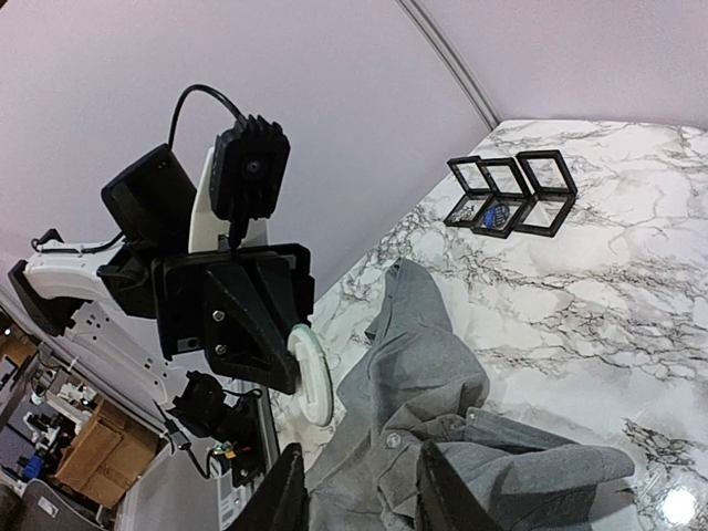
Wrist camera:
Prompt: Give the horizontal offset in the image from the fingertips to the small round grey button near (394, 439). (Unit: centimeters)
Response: Maybe 2.9 centimeters right.

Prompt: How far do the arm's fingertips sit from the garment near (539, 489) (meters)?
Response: Looks like 0.136 meters.

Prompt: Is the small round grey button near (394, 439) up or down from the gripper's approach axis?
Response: You'd move down.

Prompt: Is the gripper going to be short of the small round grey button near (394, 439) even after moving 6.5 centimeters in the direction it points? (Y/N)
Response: Y

